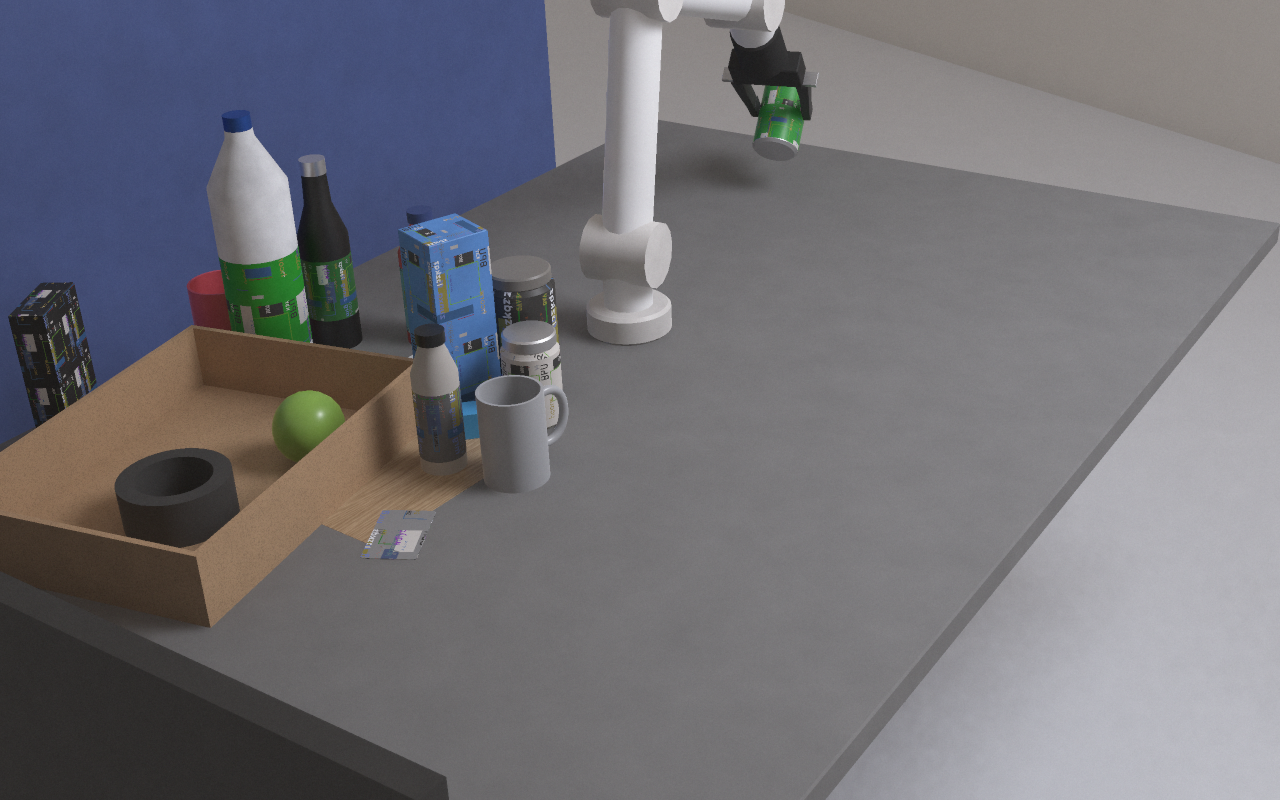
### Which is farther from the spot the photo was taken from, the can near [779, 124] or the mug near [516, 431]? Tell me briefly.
I think the can.

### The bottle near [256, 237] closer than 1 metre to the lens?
No.

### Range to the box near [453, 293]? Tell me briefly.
That's 1.65 metres.

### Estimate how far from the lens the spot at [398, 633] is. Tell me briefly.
1.37 metres from the camera.

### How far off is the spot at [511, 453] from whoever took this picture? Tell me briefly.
The spot at [511, 453] sits about 1.55 metres away.

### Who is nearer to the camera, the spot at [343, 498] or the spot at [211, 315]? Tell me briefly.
Going with the spot at [343, 498].

